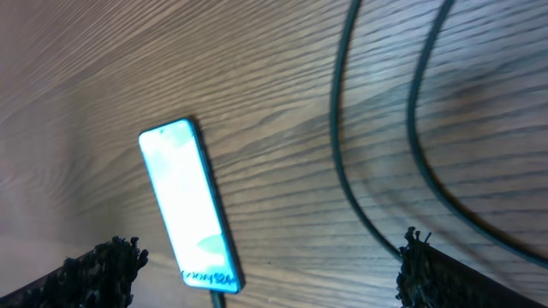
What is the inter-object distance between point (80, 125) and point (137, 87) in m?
0.12

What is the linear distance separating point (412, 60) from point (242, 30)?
0.11m

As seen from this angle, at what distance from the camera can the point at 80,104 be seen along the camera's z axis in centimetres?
31.0

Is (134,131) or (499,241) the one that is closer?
(499,241)

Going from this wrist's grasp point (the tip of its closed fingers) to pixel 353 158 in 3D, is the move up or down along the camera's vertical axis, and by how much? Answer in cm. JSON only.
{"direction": "up", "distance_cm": 3.1}

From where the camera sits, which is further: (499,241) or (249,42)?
(249,42)

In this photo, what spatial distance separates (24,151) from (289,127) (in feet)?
1.48

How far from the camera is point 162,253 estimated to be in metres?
0.30

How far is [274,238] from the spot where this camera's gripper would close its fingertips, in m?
0.13

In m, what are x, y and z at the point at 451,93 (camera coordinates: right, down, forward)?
(0.091, -0.030, 0.140)

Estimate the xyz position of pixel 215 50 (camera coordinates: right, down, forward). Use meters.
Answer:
(-0.041, -0.075, 0.204)

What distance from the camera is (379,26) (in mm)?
148

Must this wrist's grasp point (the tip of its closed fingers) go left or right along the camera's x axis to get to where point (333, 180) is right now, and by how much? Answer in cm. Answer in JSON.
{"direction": "right", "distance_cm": 4.1}

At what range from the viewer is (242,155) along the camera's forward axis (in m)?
0.21

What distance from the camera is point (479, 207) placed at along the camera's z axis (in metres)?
0.14

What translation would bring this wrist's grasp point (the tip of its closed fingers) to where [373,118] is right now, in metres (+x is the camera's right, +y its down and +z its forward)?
(0.059, -0.055, 0.066)

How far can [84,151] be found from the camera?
0.33 metres

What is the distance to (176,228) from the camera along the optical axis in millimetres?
262

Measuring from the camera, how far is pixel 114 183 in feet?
1.03

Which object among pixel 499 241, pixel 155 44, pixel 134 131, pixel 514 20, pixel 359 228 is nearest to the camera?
pixel 514 20

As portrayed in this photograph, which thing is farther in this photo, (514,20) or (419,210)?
(419,210)

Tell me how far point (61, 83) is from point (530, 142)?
420mm

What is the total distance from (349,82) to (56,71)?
33.9cm

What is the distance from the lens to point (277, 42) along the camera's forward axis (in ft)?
0.59

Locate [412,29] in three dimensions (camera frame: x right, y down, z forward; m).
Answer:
(0.072, -0.063, 0.141)

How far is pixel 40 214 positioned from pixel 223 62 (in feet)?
1.46

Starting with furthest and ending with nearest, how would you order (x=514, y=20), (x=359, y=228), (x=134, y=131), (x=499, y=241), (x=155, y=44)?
(x=134, y=131)
(x=155, y=44)
(x=359, y=228)
(x=499, y=241)
(x=514, y=20)
